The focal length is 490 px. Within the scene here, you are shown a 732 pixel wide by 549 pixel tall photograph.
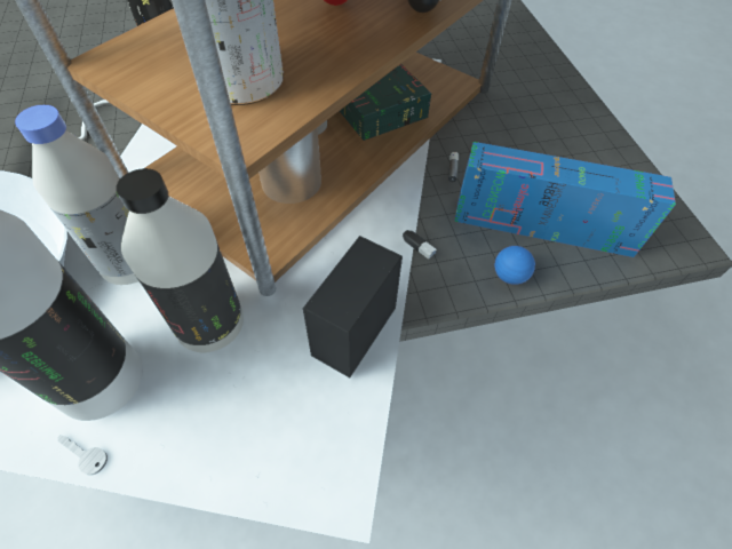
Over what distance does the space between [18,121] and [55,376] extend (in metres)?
0.192

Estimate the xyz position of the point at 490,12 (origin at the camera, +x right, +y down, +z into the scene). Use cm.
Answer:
(21.2, -44.8, 82.9)

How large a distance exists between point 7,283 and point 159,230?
3.66 inches

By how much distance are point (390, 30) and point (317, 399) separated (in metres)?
0.370

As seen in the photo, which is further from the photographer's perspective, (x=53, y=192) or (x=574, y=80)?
(x=574, y=80)

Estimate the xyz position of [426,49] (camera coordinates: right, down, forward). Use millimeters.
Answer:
(94, -352, 760)

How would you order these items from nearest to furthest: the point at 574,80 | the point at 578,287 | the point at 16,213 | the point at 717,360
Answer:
the point at 578,287 → the point at 16,213 → the point at 574,80 → the point at 717,360

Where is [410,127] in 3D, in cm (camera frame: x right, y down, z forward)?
(5.7, -19.2, 63.3)

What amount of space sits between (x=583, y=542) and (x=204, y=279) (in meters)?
1.108

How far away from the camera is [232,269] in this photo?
51.5 cm

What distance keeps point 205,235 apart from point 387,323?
199 mm

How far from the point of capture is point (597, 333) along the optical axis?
54.55 inches

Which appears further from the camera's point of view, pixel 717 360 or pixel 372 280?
pixel 717 360

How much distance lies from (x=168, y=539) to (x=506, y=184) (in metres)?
1.062

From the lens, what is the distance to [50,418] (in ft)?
1.386

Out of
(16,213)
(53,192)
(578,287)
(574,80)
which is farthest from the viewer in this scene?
(574,80)

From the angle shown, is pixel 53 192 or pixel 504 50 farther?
pixel 504 50

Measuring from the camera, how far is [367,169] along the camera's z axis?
587 mm

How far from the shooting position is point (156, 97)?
1.383ft

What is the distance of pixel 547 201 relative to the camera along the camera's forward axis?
0.501 metres

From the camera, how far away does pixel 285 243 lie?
52.1 centimetres

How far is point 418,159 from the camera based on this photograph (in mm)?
616

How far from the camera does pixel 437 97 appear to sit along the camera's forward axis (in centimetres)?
67.0
